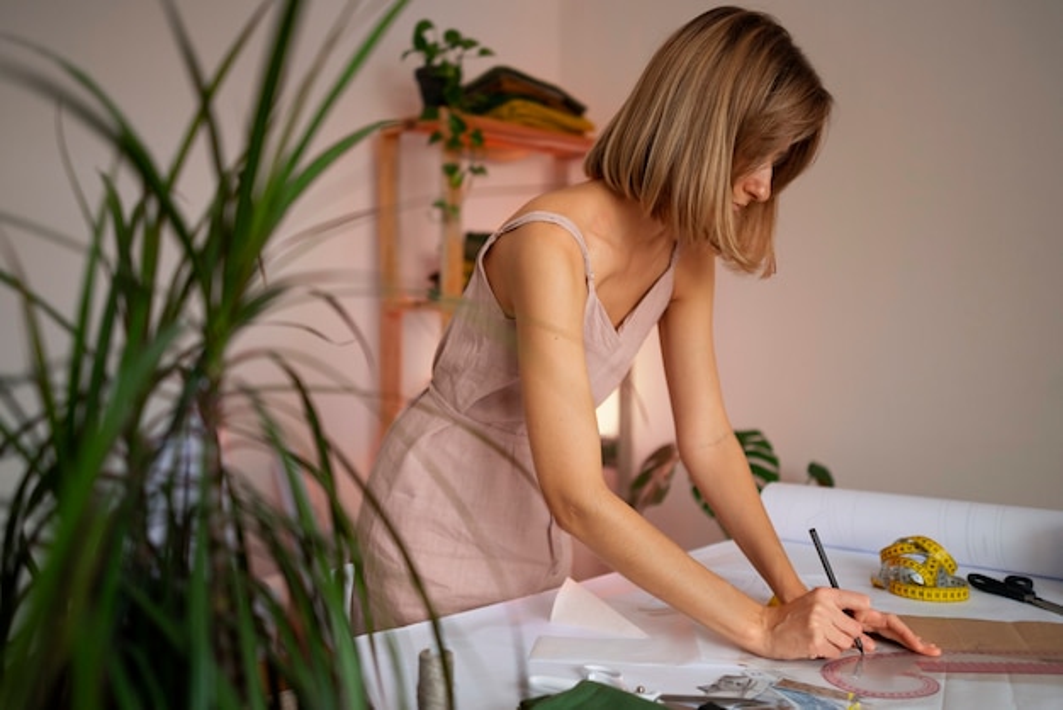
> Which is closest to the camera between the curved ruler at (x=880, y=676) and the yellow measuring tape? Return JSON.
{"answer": "curved ruler"}
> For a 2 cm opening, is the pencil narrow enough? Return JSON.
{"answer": true}
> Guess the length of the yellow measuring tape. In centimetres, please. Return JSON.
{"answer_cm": 12}
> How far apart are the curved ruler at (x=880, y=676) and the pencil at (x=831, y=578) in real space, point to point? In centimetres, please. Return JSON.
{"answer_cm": 21}
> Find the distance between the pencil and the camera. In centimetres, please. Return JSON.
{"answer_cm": 180}
